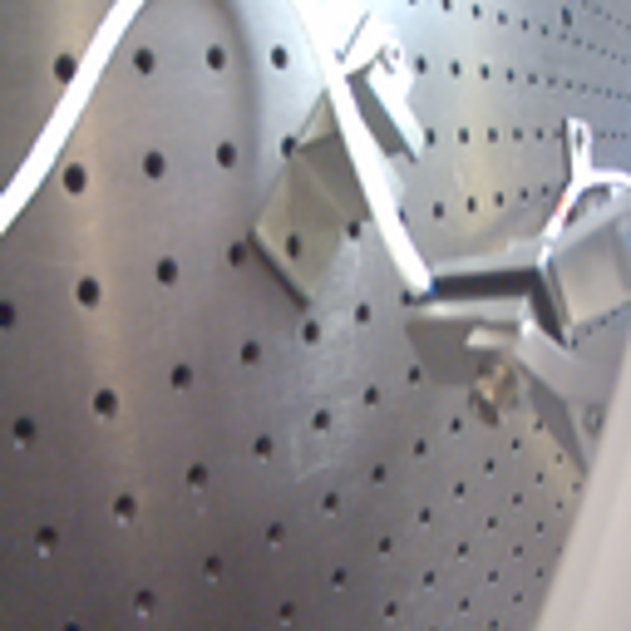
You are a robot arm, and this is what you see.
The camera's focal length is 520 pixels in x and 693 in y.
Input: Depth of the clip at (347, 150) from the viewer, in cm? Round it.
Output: Roughly 15 centimeters from the viewpoint.
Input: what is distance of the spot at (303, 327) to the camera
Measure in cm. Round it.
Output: It's 18 centimeters away.
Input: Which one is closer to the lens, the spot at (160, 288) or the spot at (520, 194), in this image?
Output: The spot at (160, 288) is in front.
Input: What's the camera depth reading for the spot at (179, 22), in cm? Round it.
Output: 15 centimeters from the camera.
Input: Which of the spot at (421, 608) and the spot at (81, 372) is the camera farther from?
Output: The spot at (421, 608) is deeper.
